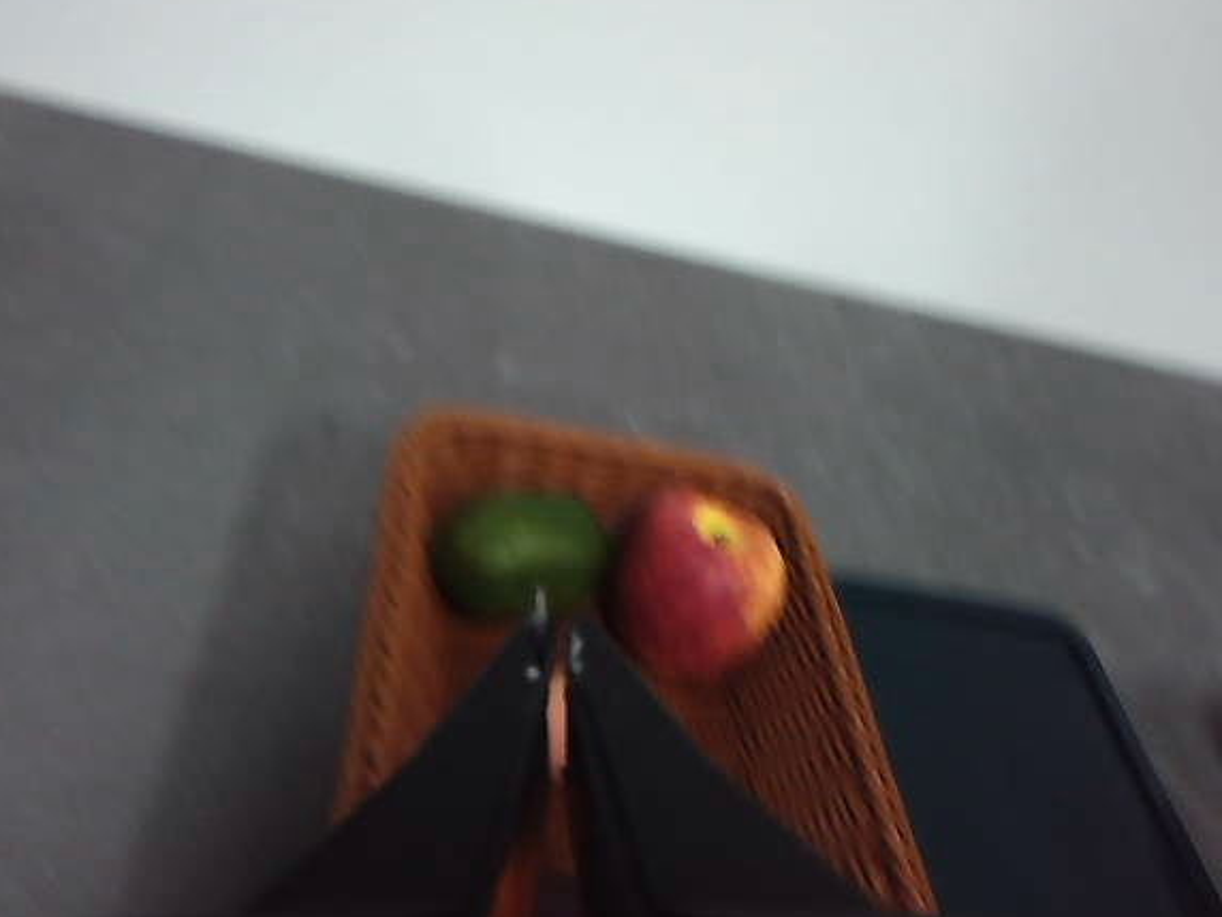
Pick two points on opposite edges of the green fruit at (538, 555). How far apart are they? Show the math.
True size ~ 7.4 cm
Edge pixels: (432, 555), (607, 555)
Size in pixels = 607 - 432 = 175 px
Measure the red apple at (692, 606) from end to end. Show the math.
True size ~ 7.8 cm
Edge pixels: (667, 674), (730, 504)
Size in pixels = sqrt((730 - 667)**2 + (674 - 504)**2) = 181 px
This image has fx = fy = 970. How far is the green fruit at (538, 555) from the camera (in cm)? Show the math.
Depth = focal length * true size / size in pixels = 970 * 7.4 / 175 = 41.0 cm
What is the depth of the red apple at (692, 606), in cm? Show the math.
Depth = focal length * true size / size in pixels = 970 * 7.8 / 181 = 41.8 cm
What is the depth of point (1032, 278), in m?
0.812
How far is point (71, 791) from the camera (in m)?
0.336
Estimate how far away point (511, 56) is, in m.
0.674
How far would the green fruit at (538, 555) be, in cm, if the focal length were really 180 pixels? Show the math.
Depth = focal length * true size / size in pixels = 180 * 7.4 / 175 = 7.6 cm
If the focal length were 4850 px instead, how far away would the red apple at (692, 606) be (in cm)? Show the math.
Depth = focal length * true size / size in pixels = 4850 * 7.8 / 181 = 209.0 cm
